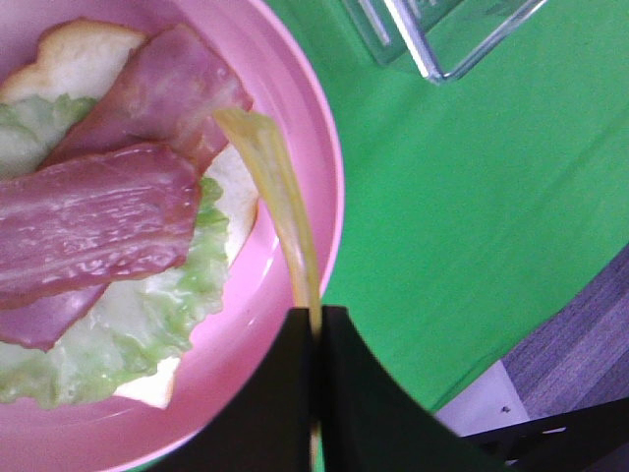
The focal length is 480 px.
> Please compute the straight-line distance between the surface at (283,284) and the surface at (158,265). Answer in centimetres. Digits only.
6.3
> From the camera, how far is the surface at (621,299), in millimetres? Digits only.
1451
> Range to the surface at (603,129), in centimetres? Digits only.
32.7
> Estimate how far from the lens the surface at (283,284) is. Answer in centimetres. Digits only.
22.4
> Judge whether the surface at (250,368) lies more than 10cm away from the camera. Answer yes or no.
Yes
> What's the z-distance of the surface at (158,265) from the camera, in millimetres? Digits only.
182
